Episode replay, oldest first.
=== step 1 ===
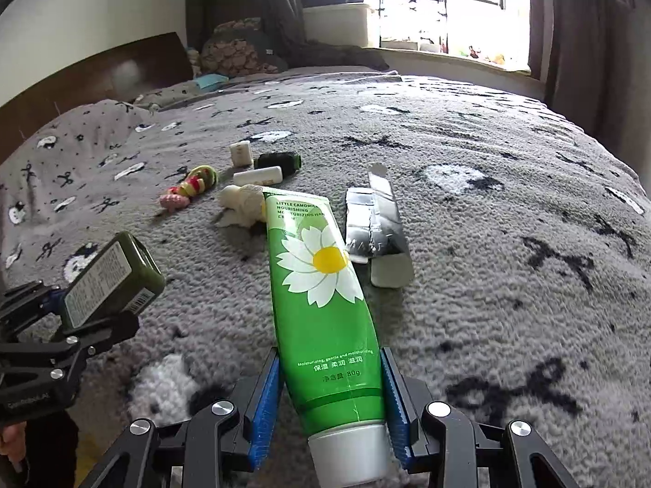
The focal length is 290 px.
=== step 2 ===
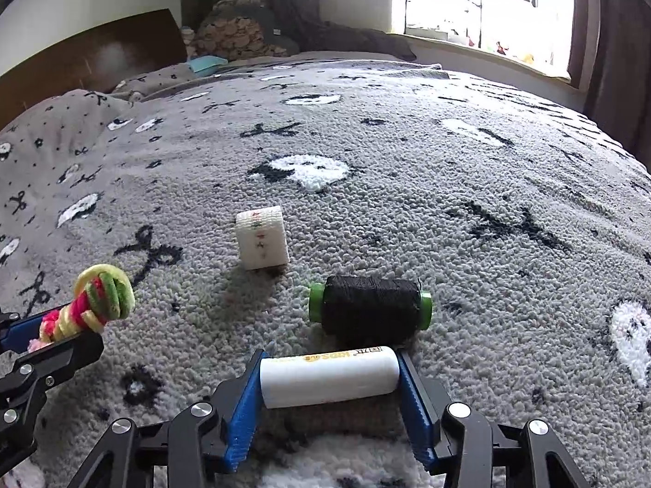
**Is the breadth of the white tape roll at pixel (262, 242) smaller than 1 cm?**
No

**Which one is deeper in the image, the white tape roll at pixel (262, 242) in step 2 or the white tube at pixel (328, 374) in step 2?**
My answer is the white tape roll.

